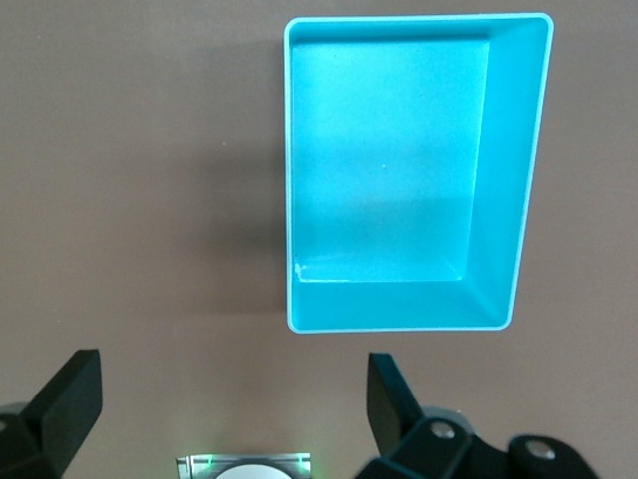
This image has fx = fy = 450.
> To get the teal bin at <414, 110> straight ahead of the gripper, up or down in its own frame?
up
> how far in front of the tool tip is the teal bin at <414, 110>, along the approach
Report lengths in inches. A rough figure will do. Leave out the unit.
15
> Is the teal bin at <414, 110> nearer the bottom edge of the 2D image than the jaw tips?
no
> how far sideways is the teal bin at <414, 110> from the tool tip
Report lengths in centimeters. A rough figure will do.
right: 18
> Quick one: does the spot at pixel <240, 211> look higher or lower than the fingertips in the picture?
higher
